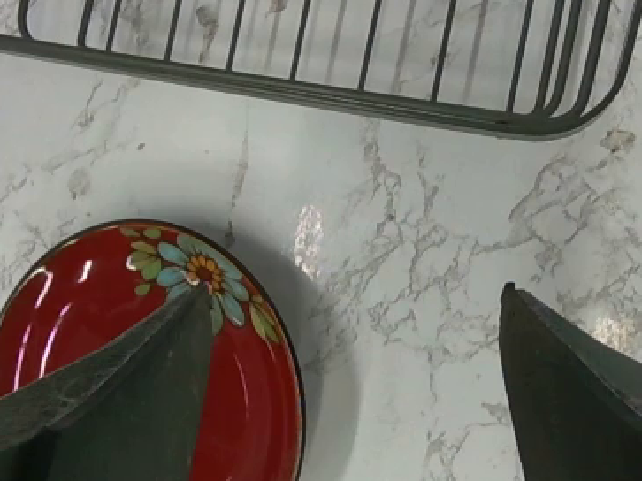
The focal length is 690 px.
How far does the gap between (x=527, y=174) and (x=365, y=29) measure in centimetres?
9.5

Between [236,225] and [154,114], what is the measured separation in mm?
68

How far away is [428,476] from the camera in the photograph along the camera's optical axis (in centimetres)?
28.6

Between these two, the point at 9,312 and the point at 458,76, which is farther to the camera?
the point at 9,312

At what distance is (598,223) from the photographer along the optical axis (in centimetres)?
26.8

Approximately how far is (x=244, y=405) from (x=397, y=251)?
3.53 inches

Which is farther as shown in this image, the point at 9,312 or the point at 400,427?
the point at 9,312

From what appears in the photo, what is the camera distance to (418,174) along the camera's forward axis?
0.29m

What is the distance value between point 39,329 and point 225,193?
104 millimetres

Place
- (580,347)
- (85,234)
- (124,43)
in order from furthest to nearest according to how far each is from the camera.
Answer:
(124,43), (85,234), (580,347)

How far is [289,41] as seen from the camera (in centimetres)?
30.9

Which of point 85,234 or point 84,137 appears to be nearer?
point 85,234

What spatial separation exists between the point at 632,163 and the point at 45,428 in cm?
24.6

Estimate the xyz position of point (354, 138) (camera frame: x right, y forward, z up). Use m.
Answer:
(0.015, 0.299, 0.044)

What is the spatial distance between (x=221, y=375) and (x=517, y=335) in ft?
0.61

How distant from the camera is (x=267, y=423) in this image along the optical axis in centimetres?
28.0

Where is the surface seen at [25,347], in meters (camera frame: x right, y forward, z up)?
(-0.133, 0.322, -0.048)

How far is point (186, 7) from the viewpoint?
0.33 metres

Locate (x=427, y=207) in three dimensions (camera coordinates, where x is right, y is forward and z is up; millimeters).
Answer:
(45, 289, 14)

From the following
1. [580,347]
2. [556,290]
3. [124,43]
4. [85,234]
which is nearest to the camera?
[580,347]

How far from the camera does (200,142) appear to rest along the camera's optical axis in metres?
0.32

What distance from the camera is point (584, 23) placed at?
27.1 centimetres

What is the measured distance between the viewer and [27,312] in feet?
1.04
